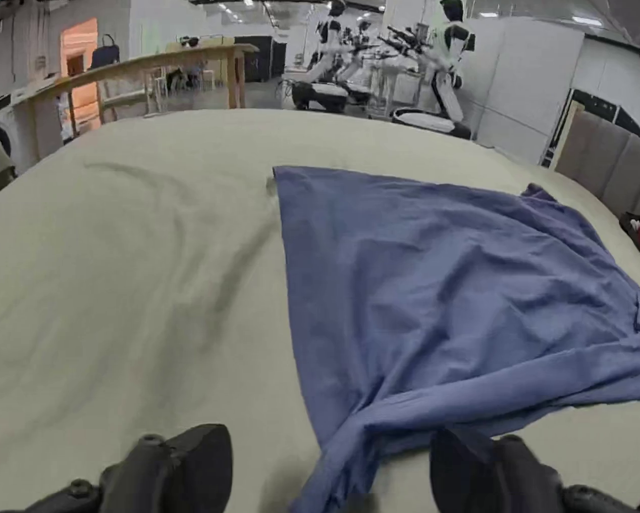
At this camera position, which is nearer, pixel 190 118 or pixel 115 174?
pixel 115 174

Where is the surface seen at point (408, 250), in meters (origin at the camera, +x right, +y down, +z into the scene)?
(0.087, -0.007, 0.275)

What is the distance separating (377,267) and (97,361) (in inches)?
9.26

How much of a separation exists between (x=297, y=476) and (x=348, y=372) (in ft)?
0.235

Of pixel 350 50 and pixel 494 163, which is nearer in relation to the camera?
pixel 494 163

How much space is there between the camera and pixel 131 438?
0.115 meters

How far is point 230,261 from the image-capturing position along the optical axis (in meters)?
0.240

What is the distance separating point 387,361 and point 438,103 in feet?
9.312

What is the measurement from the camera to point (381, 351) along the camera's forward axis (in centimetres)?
18.5

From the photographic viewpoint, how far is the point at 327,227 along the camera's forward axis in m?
0.291

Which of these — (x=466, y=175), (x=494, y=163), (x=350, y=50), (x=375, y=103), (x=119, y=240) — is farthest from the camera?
(x=375, y=103)

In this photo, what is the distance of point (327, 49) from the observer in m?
2.953

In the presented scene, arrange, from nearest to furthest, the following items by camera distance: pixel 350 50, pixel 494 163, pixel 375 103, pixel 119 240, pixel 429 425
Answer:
pixel 429 425 < pixel 119 240 < pixel 494 163 < pixel 350 50 < pixel 375 103

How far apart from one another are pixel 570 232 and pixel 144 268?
575 millimetres

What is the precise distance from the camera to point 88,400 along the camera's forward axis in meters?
0.126

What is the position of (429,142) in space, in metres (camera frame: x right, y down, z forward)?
(0.320, -0.351, 0.785)

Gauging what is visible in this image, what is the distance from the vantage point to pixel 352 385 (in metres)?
0.162

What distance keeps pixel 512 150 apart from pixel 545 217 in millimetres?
2864

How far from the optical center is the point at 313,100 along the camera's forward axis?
3.289m

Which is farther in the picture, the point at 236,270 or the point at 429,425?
the point at 236,270

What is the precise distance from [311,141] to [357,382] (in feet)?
1.737

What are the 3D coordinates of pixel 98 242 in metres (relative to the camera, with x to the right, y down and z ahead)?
(-0.237, -0.024, 0.251)

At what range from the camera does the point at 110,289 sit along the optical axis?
0.659 ft
